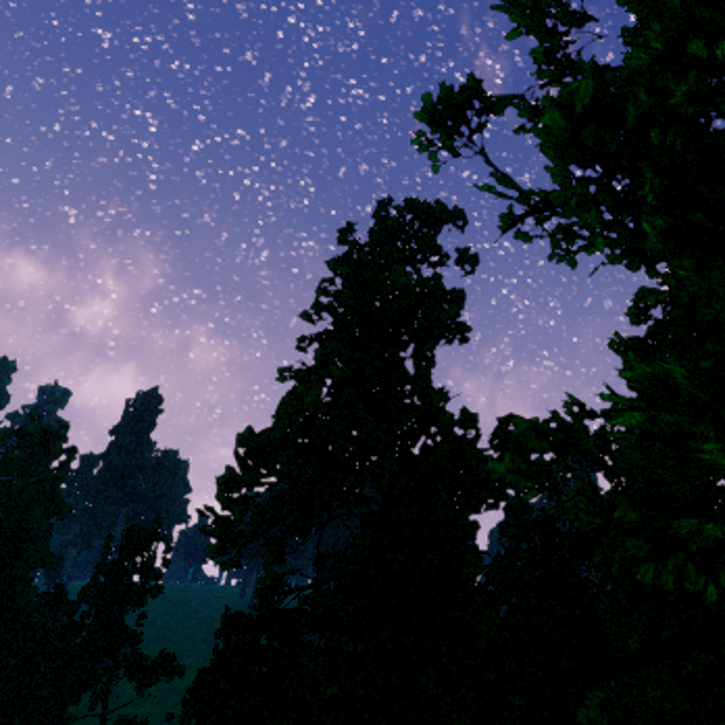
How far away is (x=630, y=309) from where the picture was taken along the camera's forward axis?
18.5 meters

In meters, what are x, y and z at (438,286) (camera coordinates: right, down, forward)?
(5.84, -5.83, 49.03)

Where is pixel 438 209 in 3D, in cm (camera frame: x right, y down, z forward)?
(628, -1252, 5250)

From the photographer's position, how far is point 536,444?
26.8ft

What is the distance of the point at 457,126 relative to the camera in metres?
12.3

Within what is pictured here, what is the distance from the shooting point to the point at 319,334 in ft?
162

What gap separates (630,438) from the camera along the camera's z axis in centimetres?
525

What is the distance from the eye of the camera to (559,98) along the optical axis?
1406 centimetres

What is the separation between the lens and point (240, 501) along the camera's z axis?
37930 millimetres

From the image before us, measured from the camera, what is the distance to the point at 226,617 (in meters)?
66.9

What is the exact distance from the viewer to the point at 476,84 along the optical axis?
38.6ft
